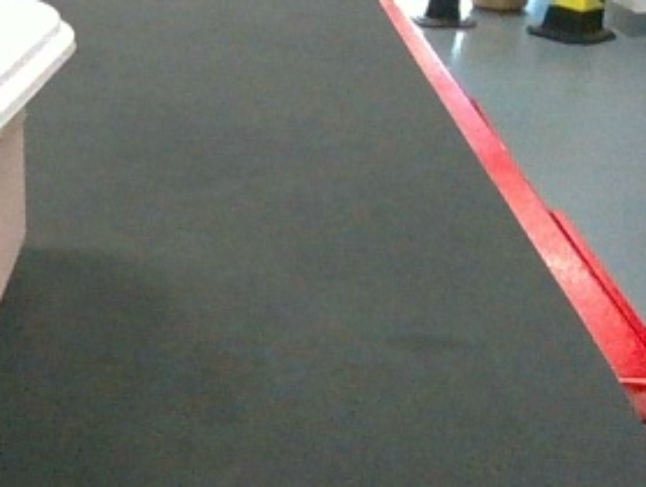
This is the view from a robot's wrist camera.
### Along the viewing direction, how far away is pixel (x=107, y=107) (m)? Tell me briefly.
The distance between the lens and pixel (x=107, y=107) is 0.909 m.

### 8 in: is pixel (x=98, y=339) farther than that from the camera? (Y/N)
Y

